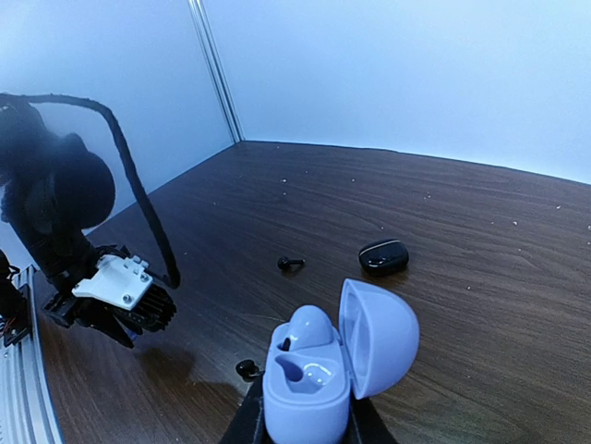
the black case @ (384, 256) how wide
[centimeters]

5.4 cm

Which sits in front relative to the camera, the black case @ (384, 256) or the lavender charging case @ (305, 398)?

The lavender charging case

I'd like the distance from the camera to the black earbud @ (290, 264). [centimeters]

37.9 cm

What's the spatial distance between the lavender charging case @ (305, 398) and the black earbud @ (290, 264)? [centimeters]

32.1 cm

